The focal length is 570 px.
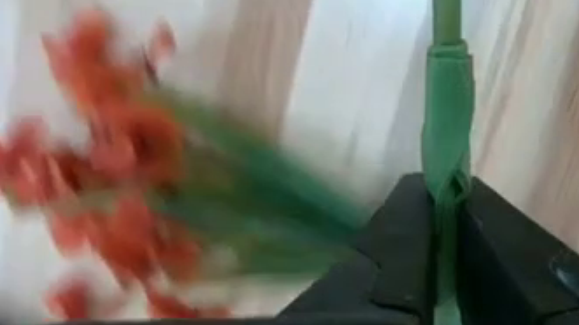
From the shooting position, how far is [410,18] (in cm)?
20.6

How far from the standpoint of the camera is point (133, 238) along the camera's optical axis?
236 mm

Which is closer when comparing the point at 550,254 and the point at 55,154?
the point at 550,254

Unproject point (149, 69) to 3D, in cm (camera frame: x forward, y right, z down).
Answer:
(25.4, -5.9, -4.1)

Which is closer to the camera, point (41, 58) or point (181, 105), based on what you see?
point (181, 105)

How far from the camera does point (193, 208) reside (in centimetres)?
24.2

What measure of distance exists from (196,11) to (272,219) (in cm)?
9.1

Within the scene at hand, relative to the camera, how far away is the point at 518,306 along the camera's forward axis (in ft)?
0.203

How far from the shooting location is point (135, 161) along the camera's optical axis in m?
0.239

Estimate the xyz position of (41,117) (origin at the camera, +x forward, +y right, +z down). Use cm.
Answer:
(28.3, -11.2, -2.2)

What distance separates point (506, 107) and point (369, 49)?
5.7cm

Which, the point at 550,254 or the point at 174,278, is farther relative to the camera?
the point at 174,278

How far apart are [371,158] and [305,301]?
16.6 cm

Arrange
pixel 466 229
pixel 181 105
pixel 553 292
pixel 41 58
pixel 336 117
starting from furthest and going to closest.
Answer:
pixel 41 58, pixel 181 105, pixel 336 117, pixel 466 229, pixel 553 292

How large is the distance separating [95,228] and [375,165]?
0.386 feet

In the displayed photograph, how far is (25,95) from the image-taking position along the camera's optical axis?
0.928ft

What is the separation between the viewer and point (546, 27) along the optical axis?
18.8cm

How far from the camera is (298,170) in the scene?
24.1cm

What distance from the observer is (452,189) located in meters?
0.094

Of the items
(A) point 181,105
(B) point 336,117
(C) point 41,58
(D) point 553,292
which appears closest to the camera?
(D) point 553,292

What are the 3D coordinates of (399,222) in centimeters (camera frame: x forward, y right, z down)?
(8.3, 1.6, 0.9)

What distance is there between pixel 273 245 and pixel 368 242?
165 mm

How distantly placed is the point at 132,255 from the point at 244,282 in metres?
0.051
